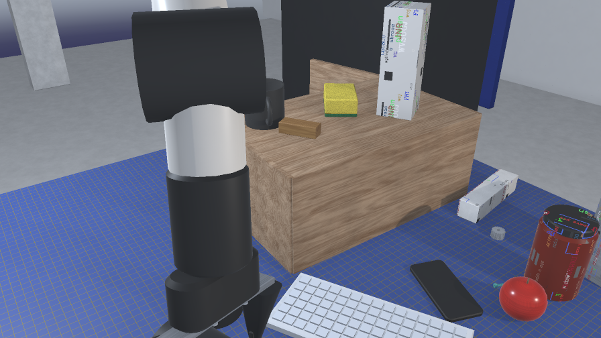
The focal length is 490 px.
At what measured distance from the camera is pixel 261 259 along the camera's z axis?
0.927 m

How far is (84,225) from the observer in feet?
3.364

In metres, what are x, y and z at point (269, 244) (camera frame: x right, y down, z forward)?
(-0.060, 0.144, 0.935)

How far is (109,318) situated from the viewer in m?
0.797

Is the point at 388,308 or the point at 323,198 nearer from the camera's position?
the point at 388,308

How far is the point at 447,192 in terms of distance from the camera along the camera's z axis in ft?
3.540

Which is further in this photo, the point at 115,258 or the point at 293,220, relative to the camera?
the point at 115,258

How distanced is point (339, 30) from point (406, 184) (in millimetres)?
1280

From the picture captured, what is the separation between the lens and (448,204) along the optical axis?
109.6cm

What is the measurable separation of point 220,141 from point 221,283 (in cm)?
10.4

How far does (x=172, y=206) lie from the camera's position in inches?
13.17

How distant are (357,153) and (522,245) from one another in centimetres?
39.0

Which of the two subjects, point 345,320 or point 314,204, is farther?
point 314,204

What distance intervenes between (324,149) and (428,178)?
262 mm

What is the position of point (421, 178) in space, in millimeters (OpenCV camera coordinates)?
(247, 19, 1000)

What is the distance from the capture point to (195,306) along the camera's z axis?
335 millimetres

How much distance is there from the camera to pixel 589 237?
0.763 meters

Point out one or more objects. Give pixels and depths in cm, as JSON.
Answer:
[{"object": "gear", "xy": [498, 233], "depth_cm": 97.3}, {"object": "jar", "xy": [562, 251], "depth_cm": 77.8}, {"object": "keyboard", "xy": [351, 315], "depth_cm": 78.2}, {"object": "sponge", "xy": [340, 100], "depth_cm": 100.4}]
